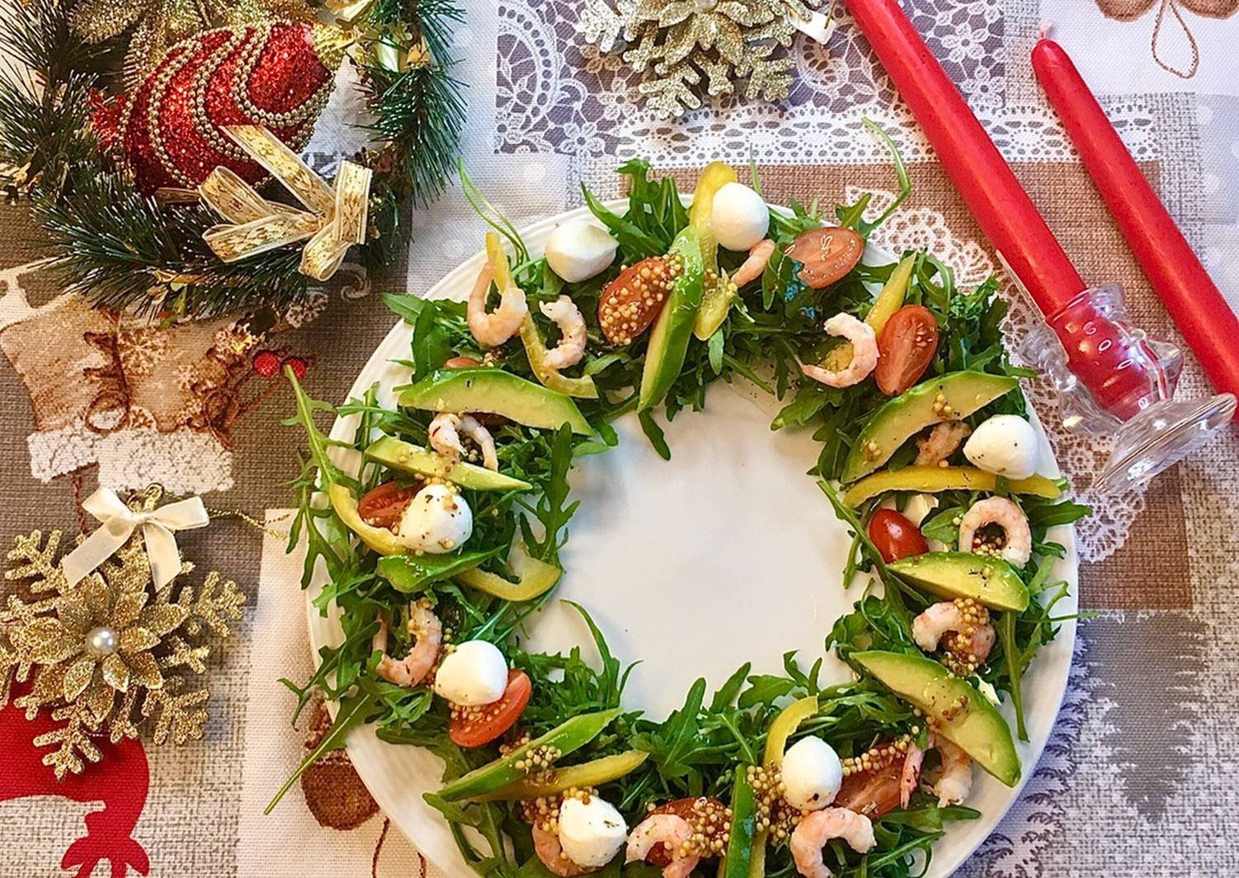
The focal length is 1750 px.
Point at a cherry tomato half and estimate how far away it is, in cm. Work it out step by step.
Position in the image: (906, 349)
Edge pixels: (888, 394), (921, 306)
Apparent size = √((921 − 888)² + (394 − 306)²) = 94 px
Real size ≈ 3.3 cm
Distance = focal length × real size / apparent size = 1750 × 3.3 / 94 = 61.4 cm
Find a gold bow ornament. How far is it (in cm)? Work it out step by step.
Position in the image: (283, 219)
Edge pixels: (199, 187), (365, 224)
Apparent size = √((365 − 199)² + (224 − 187)²) = 170 px
Real size ≈ 6.0 cm
Distance = focal length × real size / apparent size = 1750 × 6.0 / 170 = 61.8 cm
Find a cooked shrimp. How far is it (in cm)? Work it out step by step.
Position in the image: (419, 651)
Edge pixels: (393, 682), (431, 611)
Apparent size = √((431 − 393)² + (682 − 611)²) = 81 px
Real size ≈ 2.8 cm
Distance = focal length × real size / apparent size = 1750 × 2.8 / 81 = 60.5 cm
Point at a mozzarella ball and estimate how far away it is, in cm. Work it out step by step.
Position in the image: (1005, 446)
Edge pixels: (968, 441), (1039, 453)
Apparent size = √((1039 − 968)² + (453 − 441)²) = 72 px
Real size ≈ 2.5 cm
Distance = focal length × real size / apparent size = 1750 × 2.5 / 72 = 60.8 cm
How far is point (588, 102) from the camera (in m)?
0.683
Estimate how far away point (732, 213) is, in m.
0.610
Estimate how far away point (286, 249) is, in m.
0.631
